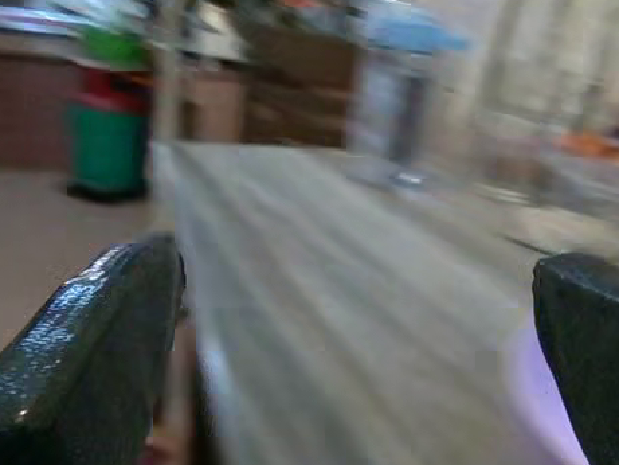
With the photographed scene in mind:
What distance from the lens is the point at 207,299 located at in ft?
1.088

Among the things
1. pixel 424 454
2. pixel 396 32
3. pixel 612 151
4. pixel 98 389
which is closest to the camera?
pixel 98 389

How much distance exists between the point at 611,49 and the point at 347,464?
82.8 cm

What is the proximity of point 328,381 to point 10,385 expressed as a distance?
22.4 cm

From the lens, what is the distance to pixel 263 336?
302 mm

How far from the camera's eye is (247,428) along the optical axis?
0.237 m

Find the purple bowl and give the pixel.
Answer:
[547, 457]

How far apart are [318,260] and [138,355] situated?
322 mm

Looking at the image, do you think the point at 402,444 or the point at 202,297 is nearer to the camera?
the point at 402,444

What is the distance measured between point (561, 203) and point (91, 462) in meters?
0.567

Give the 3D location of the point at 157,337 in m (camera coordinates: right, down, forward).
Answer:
(-0.024, 0.017, 0.088)

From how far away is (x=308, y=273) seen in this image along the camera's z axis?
1.237 feet

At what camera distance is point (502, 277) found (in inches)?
16.22

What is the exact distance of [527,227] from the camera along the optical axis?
0.484m

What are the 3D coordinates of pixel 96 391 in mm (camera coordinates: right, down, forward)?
(-26, 19, 66)

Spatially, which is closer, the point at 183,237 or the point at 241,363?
the point at 241,363

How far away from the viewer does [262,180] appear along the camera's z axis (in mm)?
557

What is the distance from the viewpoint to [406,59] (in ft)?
1.764
